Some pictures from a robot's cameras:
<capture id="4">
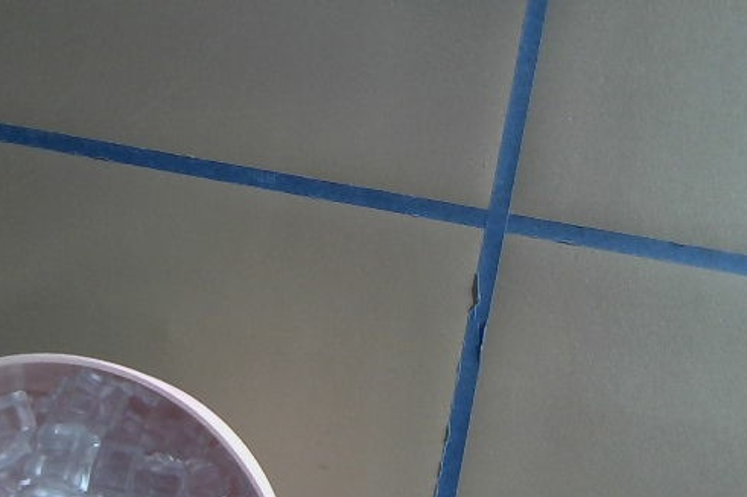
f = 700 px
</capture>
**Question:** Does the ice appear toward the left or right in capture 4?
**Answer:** left

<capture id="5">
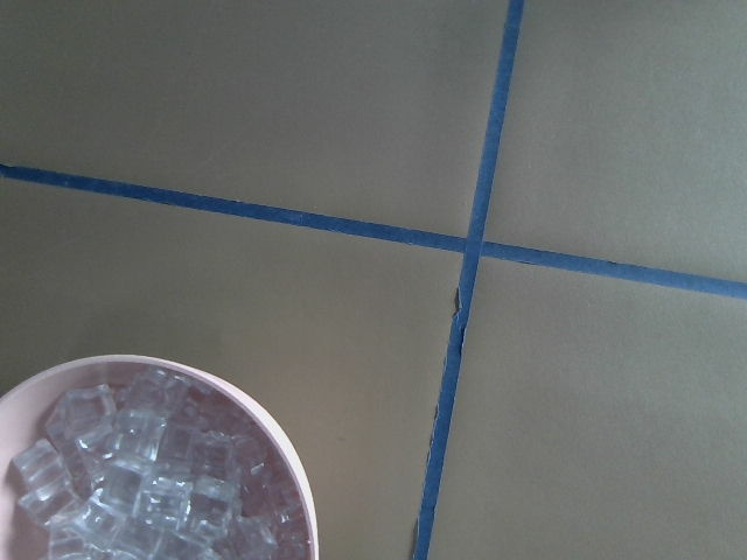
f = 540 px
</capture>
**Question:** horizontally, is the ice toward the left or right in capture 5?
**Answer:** left

